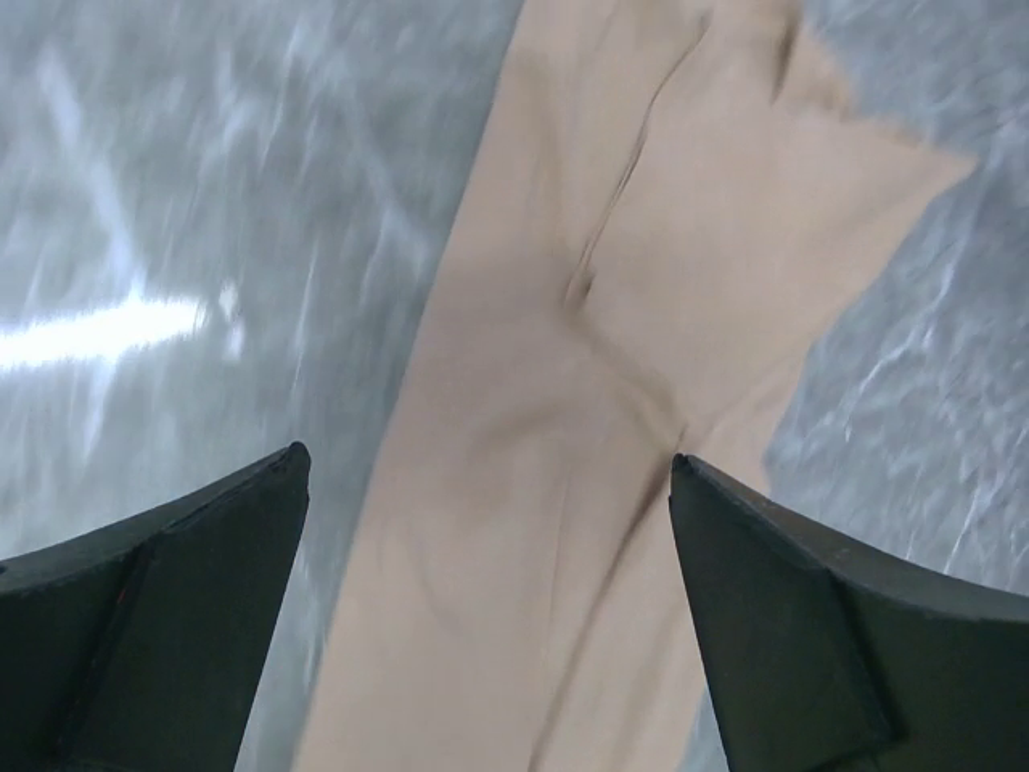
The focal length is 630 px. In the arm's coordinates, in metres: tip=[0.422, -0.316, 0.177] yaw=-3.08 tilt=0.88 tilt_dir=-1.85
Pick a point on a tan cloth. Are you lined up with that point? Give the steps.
Tan cloth: pixel (680, 208)
Spot straight below the gripper: (376, 407)
Error right in the picture ≈ 0.166 m
Error up in the picture ≈ 0.107 m
Picture right, in the arm's axes = (cos(yaw), sin(yaw)) = (cos(-3.08), sin(-3.08)) = (-0.998, -0.062)
Picture up, in the arm's axes = (-sin(yaw), cos(yaw)) = (0.062, -0.998)
Move = error right × picture right + error up × picture up = 0.166 × (-0.998, -0.062) + 0.107 × (0.062, -0.998) = (-0.159, -0.117) m
Goal = tip + move = (0.422, -0.316) + (-0.159, -0.117) = (0.263, -0.433) m
Length of the move = √((-0.159)² + (-0.117)²) = 0.197 m
Lined up (within 0.02 m)? 0.197 ≥ 0.02, so no
